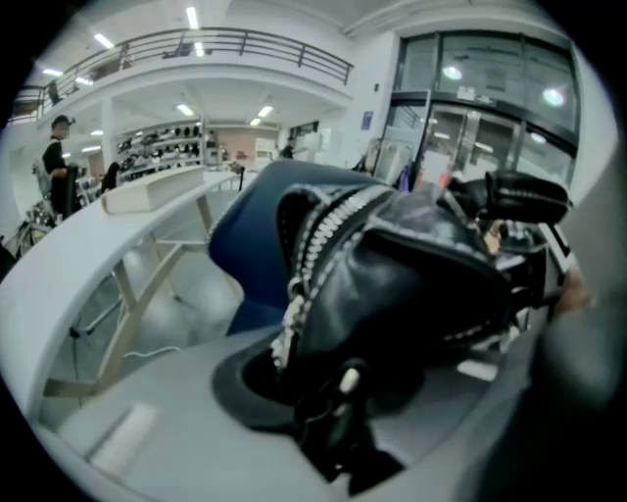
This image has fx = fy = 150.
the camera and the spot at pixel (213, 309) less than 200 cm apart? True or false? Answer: true
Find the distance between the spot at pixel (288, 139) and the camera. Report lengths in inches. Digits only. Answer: 175
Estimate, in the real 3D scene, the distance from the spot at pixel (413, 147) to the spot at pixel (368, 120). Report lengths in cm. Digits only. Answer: 120
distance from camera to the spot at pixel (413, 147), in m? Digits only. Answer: 2.01
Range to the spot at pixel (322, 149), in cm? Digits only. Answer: 338
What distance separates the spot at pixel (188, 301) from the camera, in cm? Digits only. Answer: 78
